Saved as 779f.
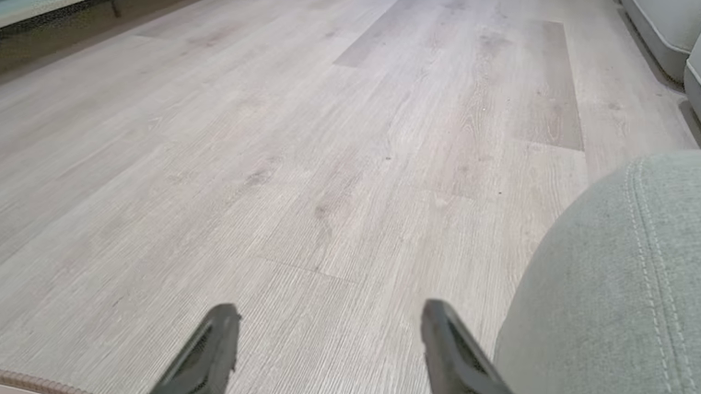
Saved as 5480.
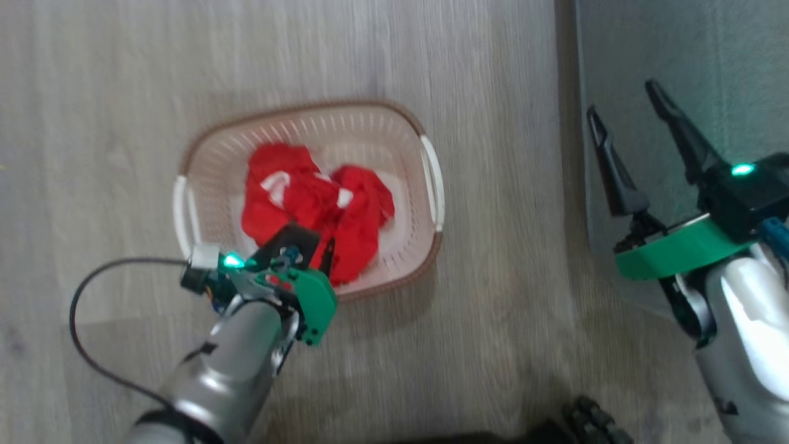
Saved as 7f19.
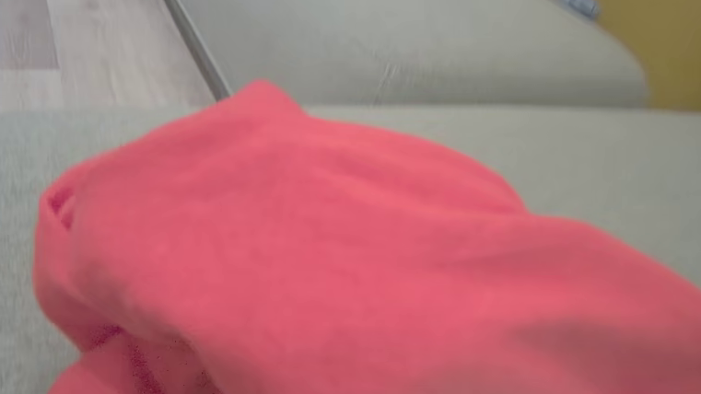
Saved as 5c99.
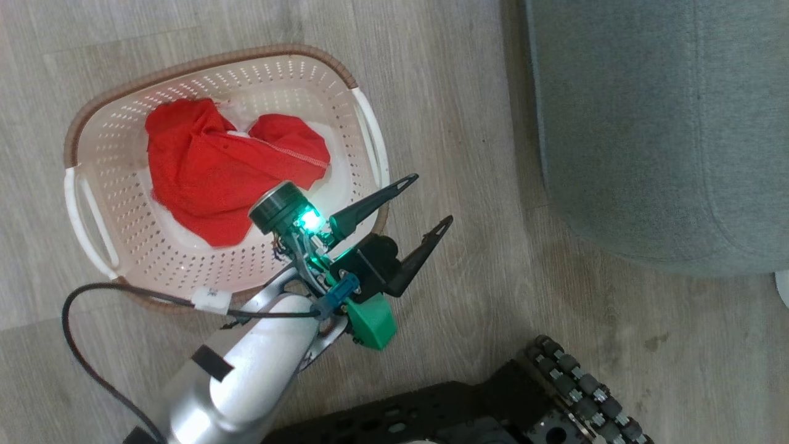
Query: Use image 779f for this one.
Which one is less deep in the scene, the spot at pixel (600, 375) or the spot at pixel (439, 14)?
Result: Closer: the spot at pixel (600, 375)
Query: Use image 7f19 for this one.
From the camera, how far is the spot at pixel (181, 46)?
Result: Maybe 44.6 inches.
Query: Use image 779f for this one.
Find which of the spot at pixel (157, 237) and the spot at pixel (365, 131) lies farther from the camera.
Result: That's the spot at pixel (365, 131).
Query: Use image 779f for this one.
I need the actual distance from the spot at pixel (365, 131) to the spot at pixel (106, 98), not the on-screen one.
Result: Best guess: 27.2 inches.
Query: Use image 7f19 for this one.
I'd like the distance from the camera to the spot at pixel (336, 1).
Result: Maybe 22.3 inches.
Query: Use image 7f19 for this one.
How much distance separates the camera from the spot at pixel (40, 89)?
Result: Close to 34.0 inches.
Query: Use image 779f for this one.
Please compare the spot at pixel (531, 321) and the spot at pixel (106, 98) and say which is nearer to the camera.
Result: The spot at pixel (531, 321) is nearer the lens.
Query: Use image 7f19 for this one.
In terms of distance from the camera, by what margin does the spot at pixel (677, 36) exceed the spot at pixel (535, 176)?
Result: The spot at pixel (677, 36) sits 18.7 inches further back.
